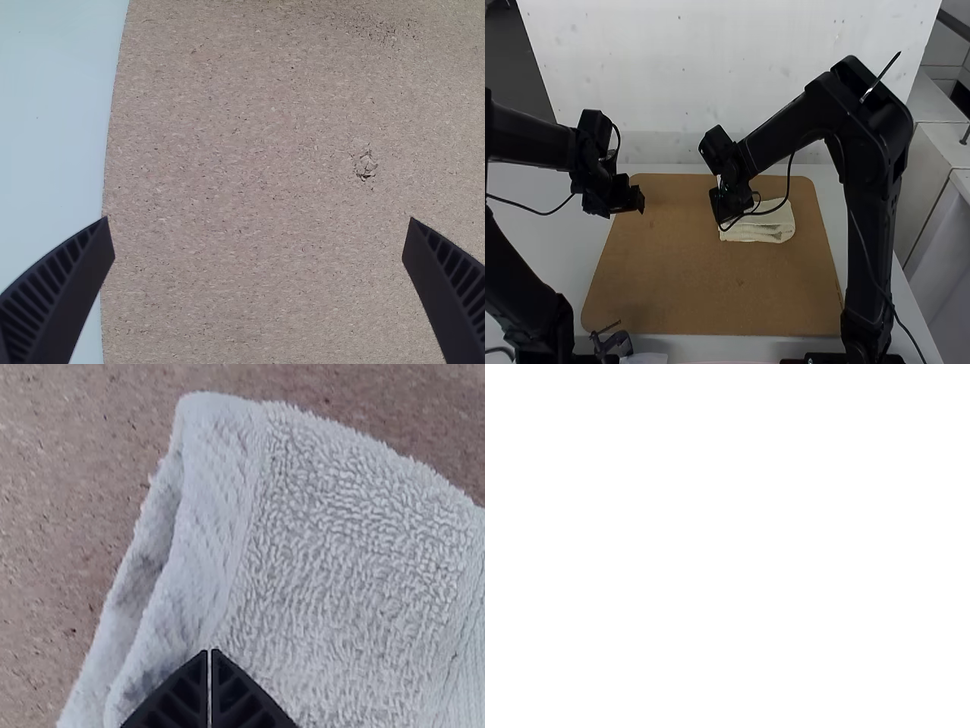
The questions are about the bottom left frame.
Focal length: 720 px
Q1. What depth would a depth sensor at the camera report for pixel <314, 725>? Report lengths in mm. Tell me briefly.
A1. Close to 154 millimetres.

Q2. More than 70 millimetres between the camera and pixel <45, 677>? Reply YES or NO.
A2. YES

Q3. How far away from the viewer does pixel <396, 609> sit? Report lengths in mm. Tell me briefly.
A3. Roughly 161 millimetres from the viewpoint.

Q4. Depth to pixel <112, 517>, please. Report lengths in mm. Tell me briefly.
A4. Looks like 168 millimetres.

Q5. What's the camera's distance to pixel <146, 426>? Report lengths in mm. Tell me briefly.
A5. Pixel <146, 426> sits about 172 millimetres away.

